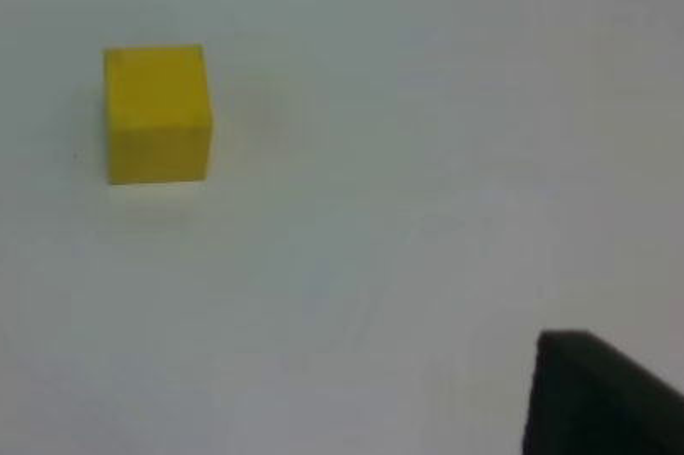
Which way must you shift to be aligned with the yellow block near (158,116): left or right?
Aligning the TCP with the yellow block near (158,116) requires a shift to the left.
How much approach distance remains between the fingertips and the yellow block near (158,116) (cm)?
Depth-wise, along the approach, the yellow block near (158,116) lies in front of the fingers by 24.9 cm.
